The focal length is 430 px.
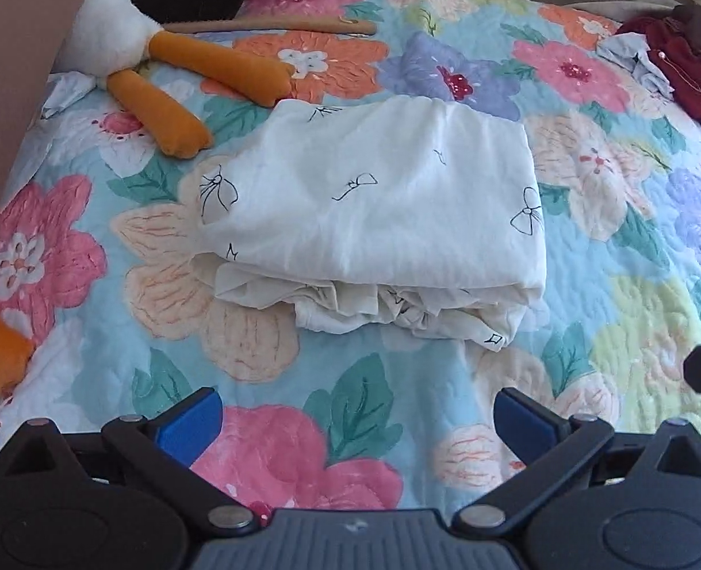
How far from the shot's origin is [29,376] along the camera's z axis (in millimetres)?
217

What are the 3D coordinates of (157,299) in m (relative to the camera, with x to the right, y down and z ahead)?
(-0.124, 0.009, 0.257)

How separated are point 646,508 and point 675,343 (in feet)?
0.969

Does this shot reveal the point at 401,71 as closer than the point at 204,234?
No

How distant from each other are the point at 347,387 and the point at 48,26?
38.3 centimetres

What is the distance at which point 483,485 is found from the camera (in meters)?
0.220

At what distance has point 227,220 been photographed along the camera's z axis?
0.213 m

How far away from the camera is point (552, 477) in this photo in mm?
67

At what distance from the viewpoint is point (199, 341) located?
0.823 feet

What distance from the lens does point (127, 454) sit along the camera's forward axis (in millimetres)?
72

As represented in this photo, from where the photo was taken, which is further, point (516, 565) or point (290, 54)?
point (290, 54)

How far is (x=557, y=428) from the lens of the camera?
95 mm

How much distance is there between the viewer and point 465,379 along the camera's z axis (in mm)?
253

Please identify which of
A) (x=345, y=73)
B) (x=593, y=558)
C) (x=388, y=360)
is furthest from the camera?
(x=345, y=73)

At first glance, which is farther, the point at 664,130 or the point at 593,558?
the point at 664,130

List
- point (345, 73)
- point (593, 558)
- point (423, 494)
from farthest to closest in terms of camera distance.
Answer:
point (345, 73)
point (423, 494)
point (593, 558)

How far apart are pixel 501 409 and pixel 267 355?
15.8 centimetres

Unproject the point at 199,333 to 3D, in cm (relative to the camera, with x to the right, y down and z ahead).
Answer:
(-9.3, 2.9, 25.4)

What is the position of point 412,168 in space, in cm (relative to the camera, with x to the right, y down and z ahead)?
(3.5, -6.7, 23.8)

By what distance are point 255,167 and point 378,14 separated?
367 mm

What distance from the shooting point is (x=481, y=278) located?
8.41 inches

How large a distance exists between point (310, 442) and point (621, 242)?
0.293 metres

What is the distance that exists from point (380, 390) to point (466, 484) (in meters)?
0.076
